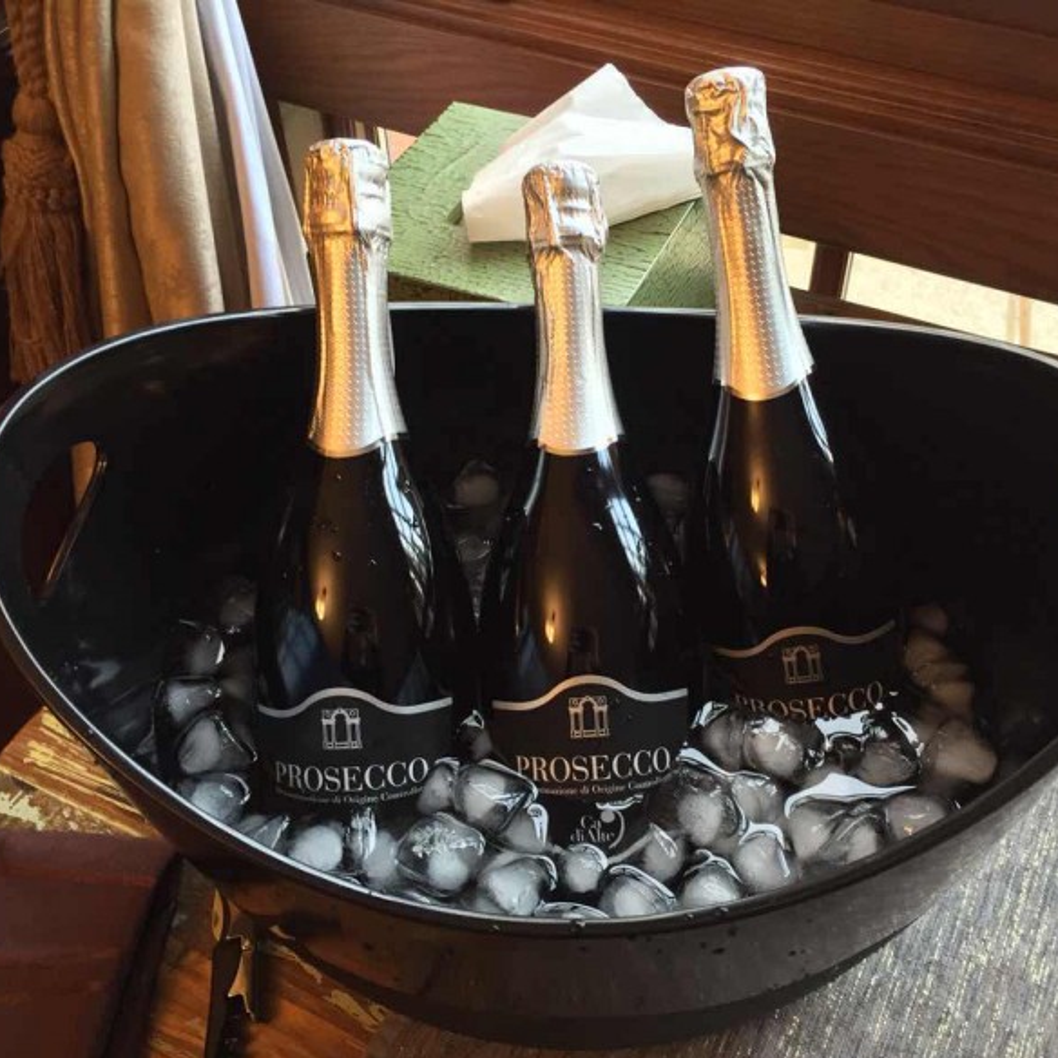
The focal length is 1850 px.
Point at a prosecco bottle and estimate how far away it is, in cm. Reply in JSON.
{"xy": [584, 564], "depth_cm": 71.1}
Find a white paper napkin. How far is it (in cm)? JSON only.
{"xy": [595, 142], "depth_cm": 96.6}
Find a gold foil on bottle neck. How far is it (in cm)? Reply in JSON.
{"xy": [745, 238], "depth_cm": 69.3}
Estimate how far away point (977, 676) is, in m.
0.73
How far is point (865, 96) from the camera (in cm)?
108.4
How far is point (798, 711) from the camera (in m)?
0.72
